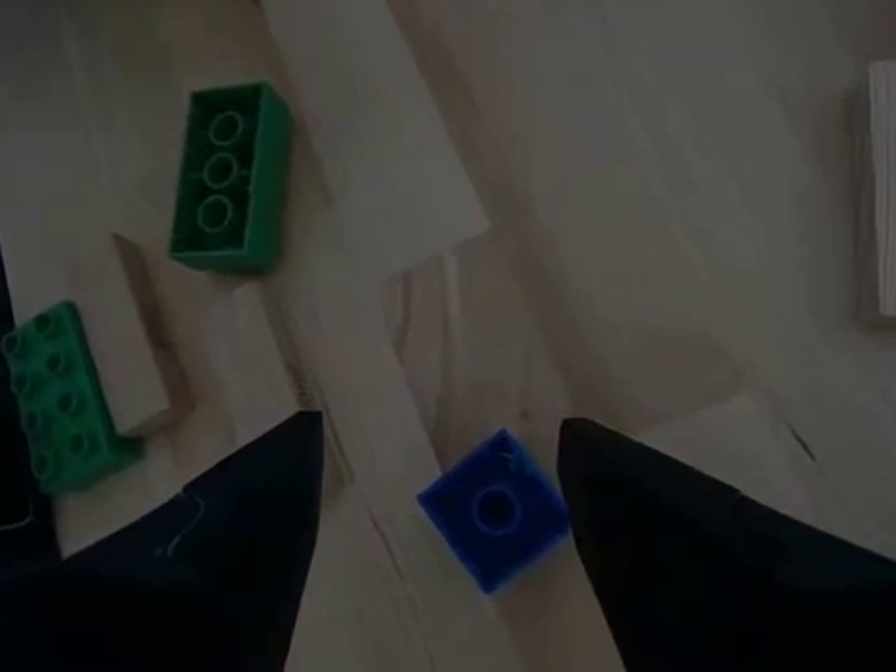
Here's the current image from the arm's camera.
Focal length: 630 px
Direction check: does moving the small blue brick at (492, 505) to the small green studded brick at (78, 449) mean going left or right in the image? left
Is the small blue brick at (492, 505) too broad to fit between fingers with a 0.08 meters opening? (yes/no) No
